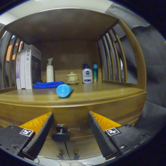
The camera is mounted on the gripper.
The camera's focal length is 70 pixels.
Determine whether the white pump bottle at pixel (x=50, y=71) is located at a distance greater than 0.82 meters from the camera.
no

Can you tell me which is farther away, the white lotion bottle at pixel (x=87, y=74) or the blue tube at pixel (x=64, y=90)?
white lotion bottle

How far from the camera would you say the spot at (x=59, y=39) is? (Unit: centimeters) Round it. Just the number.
44

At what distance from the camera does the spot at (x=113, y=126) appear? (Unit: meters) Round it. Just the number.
0.08

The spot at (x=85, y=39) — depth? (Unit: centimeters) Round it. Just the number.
49

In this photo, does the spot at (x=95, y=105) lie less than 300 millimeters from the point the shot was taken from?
yes

